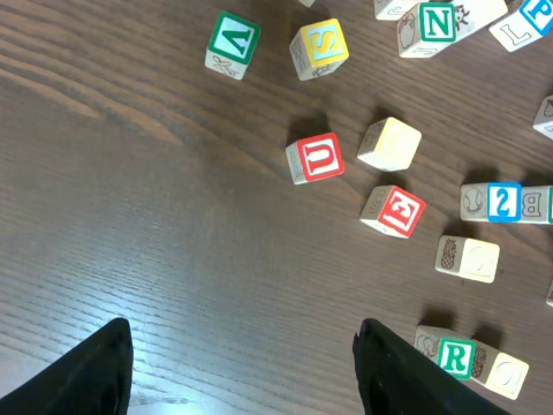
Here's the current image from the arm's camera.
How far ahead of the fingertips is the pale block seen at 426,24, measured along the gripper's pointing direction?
About 23.7 cm.
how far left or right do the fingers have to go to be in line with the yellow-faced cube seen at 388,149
Right 10.7 cm.
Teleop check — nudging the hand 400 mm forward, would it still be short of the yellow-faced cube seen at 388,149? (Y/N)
N.
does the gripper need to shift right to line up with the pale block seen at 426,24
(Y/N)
Y.
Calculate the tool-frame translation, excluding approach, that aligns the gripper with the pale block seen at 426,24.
Right 13.8 cm; up 7.3 cm.
